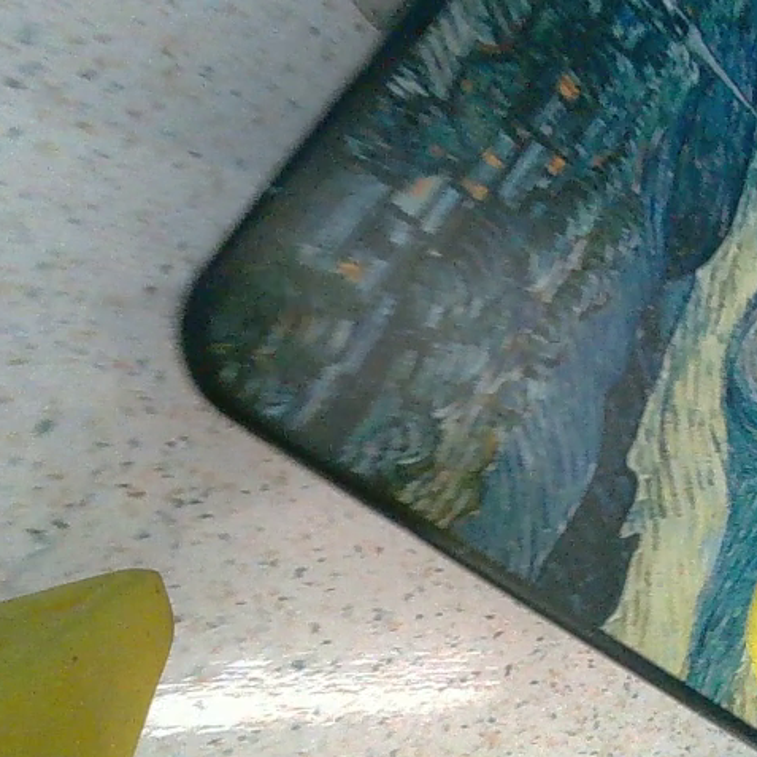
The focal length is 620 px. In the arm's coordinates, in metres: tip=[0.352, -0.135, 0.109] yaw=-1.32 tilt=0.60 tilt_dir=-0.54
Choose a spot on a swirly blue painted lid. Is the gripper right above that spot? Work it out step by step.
Swirly blue painted lid: at (576, 318)
Where the gripper would land: (314, 478)
Error right in the image ≈ 0.028 m
Error up in the image ≈ 0.044 m
Image right, in the arm's axes = (cos(yaw), sin(yaw)) = (cos(-1.32), sin(-1.32)) = (0.248, -0.969)
Image up, in the arm's axes = (-sin(yaw), cos(yaw)) = (0.969, 0.248)
Move = error right × image right + error up × image up = 0.028 × (0.248, -0.969) + 0.044 × (0.969, 0.248) = (0.050, -0.016) m
Goal = tip + move = (0.352, -0.135) + (0.050, -0.016) = (0.402, -0.151) m
Distance to move = √(0.050² + (-0.016)²) = 0.052 m
Lined up (within 0.02 m)? 0.052 ≥ 0.02, so no
